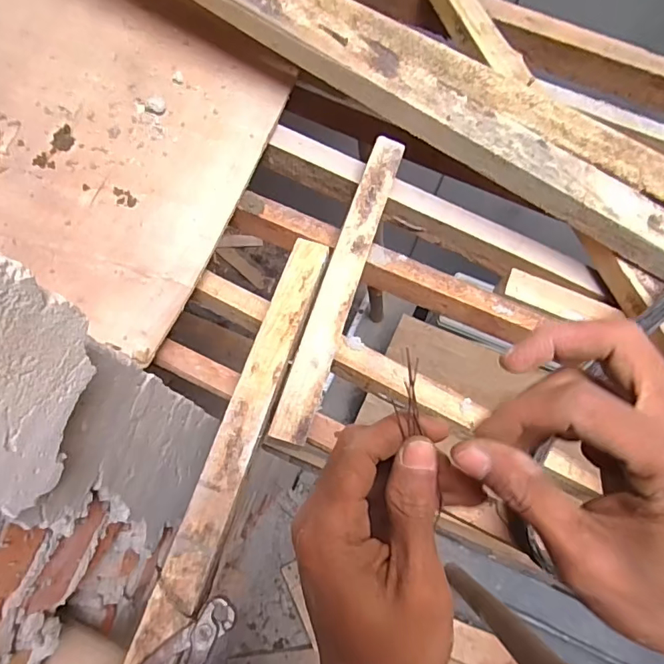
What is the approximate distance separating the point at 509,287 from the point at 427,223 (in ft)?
0.440

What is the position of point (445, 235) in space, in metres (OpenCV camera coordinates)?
(0.147, -0.126, 0.631)

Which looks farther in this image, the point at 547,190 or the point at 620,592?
the point at 547,190

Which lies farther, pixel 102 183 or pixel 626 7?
pixel 626 7

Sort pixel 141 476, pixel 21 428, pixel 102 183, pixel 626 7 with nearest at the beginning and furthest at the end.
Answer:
pixel 21 428 → pixel 141 476 → pixel 102 183 → pixel 626 7

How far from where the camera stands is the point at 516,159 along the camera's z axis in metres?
0.522

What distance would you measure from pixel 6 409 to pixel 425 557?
0.181m

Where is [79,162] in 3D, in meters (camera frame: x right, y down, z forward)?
(-0.306, -0.205, 0.586)

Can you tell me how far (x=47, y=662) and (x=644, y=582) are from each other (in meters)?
0.473

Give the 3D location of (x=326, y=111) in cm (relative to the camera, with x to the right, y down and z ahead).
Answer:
(-0.8, -30.3, 66.8)

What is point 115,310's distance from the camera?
50.4 centimetres

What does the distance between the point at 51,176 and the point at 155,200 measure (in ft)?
0.432

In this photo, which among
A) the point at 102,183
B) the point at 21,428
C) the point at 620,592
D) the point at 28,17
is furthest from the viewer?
the point at 28,17

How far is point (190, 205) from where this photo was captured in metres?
0.566

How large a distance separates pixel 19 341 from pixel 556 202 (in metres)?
0.519

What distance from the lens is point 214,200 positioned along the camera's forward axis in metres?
0.570

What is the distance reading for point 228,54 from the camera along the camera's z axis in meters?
0.656

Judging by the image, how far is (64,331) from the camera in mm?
221

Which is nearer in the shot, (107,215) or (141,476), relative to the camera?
(141,476)

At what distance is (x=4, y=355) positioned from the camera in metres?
0.191

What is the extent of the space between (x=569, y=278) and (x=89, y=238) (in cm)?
56.8

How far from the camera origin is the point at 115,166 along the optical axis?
587mm

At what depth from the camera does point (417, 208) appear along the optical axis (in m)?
0.615
